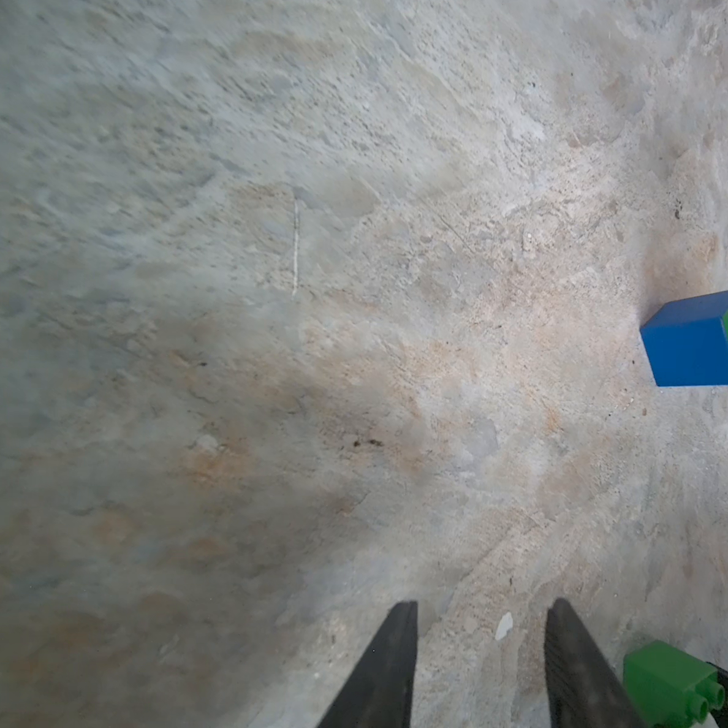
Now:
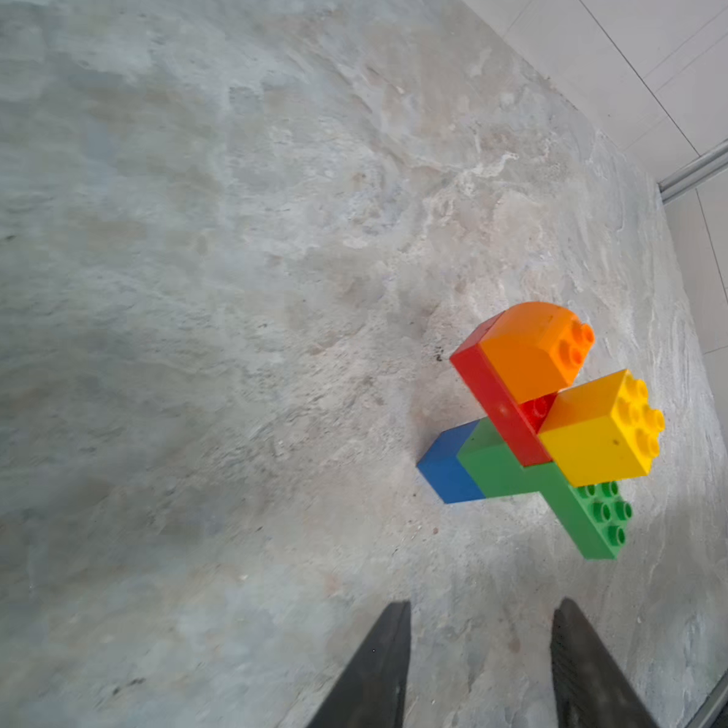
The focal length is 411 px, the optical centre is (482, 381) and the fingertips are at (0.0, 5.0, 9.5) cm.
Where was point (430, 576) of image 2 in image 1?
[632, 460]
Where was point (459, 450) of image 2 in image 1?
[724, 313]
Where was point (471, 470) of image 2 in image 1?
out of view
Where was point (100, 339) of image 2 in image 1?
[384, 12]
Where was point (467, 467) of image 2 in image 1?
out of view
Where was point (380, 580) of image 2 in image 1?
[592, 441]
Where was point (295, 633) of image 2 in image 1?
[514, 461]
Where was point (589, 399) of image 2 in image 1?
out of view
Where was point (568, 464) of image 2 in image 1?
out of view
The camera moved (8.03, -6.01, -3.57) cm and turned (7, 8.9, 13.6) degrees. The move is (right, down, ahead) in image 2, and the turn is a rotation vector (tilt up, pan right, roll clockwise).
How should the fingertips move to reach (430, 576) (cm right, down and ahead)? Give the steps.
Match in image 1: (632, 460)
Lens distortion: small
Without the rotation = (632, 460) rotated by (-7, -8.9, -13.6) degrees = (586, 478)
Shift in x = 586 - 430 = 156 px
Pixels from centre = 586 - 482 = 104 px
Depth = (focal length * move right - pixels from centre * move ahead) / shift = (411 * 8.03 - 104 * (-3.57)) / 156 = (3300.33 - (-371.28)) / 156 = 3671.61 / 156 = 23.5 cm
Right of the camera: about -2.9 cm
Down from the camera: about 10.4 cm
Offset = (right, down, depth) - fingertips = (-2.9, 10.4, 23.5) - (0.0, 5.0, 9.5) = (-2.9, 5.4, 14.0) cm
Between the fingers? no
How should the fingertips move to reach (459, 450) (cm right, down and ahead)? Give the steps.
Match in image 1: (724, 313)
Lens distortion: small
Without the rotation = (724, 313) rotated by (-7, -8.9, -13.6) degrees = (627, 324)
Shift in x = 627 - 459 = 168 px
Pixels from centre = 627 - 482 = 145 px
Depth = (focal length * move right - pixels from centre * move ahead) / shift = (411 * 8.03 - 145 * (-3.57)) / 168 = (3300.33 - (-517.65)) / 168 = 3817.98 / 168 = 22.7 cm
Right of the camera: about -1.2 cm
Down from the camera: about 3.5 cm
Offset = (right, down, depth) - fingertips = (-1.2, 3.5, 22.7) - (0.0, 5.0, 9.5) = (-1.2, -1.5, 13.2) cm
Between the fingers? no
